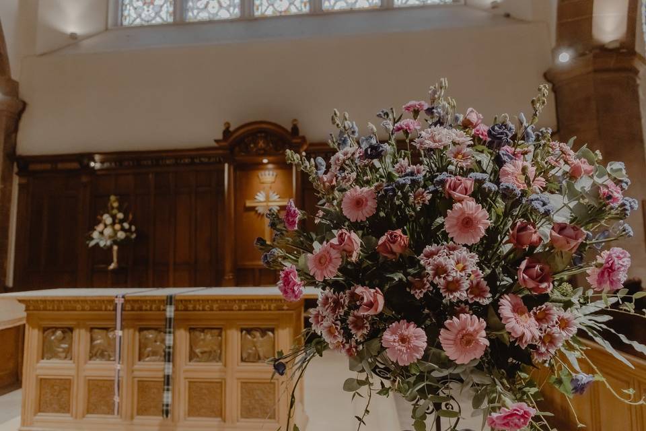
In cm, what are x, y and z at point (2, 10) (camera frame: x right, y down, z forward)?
(-502, -321, 723)

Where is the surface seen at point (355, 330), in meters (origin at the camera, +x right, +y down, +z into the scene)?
(0.07, 0.25, 1.00)

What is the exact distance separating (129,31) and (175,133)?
2188mm

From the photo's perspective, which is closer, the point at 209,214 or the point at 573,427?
the point at 573,427

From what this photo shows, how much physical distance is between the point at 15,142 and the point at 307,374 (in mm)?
6198

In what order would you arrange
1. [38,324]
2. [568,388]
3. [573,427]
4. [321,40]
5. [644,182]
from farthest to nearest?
[321,40], [644,182], [38,324], [573,427], [568,388]

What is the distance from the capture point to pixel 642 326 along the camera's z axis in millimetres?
2777

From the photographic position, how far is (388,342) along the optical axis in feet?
3.02

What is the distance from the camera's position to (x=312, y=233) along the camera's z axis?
3.88 feet

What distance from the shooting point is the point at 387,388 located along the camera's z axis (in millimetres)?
1022

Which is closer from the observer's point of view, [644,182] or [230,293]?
[230,293]

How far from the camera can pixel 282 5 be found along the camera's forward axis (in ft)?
26.0

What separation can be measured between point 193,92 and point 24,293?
472cm

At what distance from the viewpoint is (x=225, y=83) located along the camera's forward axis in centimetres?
743

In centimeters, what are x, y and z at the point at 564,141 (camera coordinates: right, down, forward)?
(335, -103, 639)

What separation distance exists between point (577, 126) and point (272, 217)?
6.61 metres

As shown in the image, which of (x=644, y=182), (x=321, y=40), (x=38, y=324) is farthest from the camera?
(x=321, y=40)

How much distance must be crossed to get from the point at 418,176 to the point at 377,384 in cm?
423

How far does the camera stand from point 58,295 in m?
3.37

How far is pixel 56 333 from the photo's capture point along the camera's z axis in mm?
3443

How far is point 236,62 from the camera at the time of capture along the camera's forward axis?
24.4 feet

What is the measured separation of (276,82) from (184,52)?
161cm

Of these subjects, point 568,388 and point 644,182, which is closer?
point 568,388
